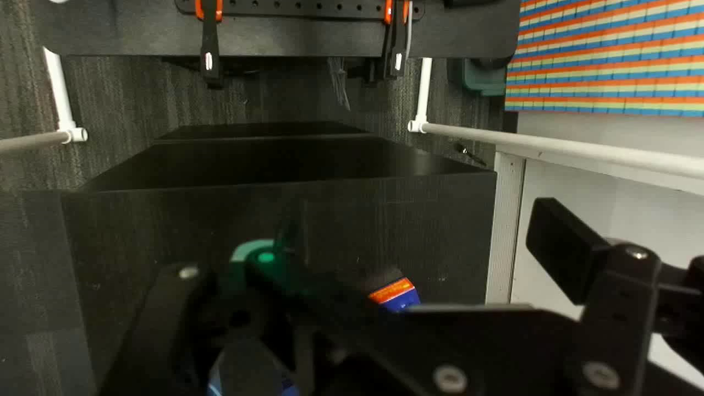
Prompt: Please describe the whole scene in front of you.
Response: I'm looking down at a large black box-like structure standing over a dark, streaky floor, with white pipes to the left and right. A dark ledge with black and orange clamp-like parts runs along the top, and a brightly striped surface fills the top right corner. Dark parts of a gripper cover much of the bottom of the view.

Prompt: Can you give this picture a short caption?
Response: A robot's wrist view looks down past its dark gripper at a black box-like structure, with white pipes on either side.

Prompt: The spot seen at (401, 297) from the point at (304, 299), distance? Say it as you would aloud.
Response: Four hundred sixty-three millimetres.

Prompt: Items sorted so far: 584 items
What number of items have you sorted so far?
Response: I have sorted 584 items so far.

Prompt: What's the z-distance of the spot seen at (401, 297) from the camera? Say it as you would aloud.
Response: Five hundred thirty-five millimetres.

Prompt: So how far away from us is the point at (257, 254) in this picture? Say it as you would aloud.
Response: One hundred thirteen millimetres.

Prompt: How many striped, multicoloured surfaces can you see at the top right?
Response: Just one.

